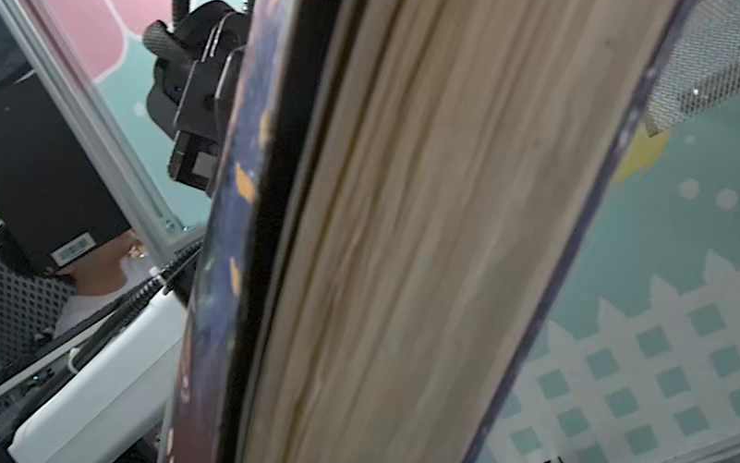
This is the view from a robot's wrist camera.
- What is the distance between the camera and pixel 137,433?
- 40.3 cm
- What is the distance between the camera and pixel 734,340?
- 62.2 cm
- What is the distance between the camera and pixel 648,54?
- 5.7 cm
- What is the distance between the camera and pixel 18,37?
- 72.0 cm
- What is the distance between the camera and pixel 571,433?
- 71.0 cm
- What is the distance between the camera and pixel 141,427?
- 40.0 cm
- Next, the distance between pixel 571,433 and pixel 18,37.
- 74.4 cm
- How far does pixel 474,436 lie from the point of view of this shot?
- 7.9 cm
